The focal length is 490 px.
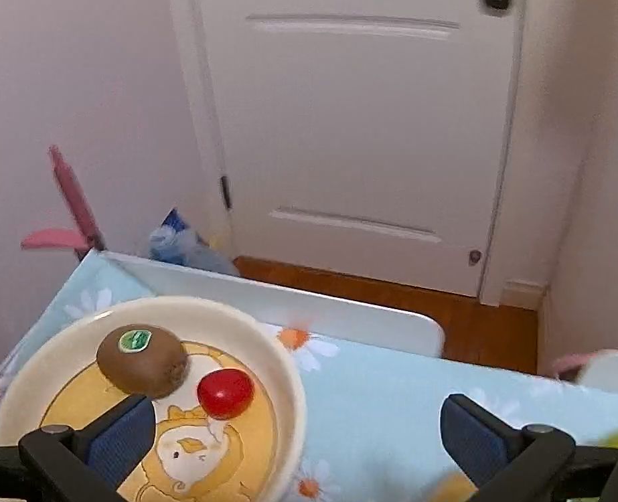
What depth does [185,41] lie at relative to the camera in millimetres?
1169

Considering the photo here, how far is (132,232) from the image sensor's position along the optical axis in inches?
45.76

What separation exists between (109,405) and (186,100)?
1116mm

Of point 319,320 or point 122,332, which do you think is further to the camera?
point 319,320

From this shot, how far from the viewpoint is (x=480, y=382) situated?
30.9 centimetres

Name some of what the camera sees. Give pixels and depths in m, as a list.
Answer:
- cream plate (187, 310): 0.338 m
- red cherry tomato (225, 393): 0.285 m
- light-blue daisy cloth (388, 393): 0.309 m
- brown kiwi (142, 360): 0.291 m

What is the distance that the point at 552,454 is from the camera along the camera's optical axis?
0.076 m

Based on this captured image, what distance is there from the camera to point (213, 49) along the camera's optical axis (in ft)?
3.851

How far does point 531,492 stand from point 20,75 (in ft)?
3.064

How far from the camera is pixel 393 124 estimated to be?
1.157 m

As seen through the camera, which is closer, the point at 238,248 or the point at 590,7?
the point at 590,7

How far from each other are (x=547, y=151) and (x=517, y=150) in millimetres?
74

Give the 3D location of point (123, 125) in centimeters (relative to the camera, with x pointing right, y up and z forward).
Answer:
(-41.7, 28.9, 105.4)

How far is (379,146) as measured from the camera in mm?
1209

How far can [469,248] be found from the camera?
1307 mm

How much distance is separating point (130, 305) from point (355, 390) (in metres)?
0.167

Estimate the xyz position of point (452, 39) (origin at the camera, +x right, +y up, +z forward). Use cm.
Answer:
(31.0, 46.0, 98.1)

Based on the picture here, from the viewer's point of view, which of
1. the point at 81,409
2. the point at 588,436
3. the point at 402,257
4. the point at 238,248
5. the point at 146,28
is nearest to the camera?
the point at 588,436
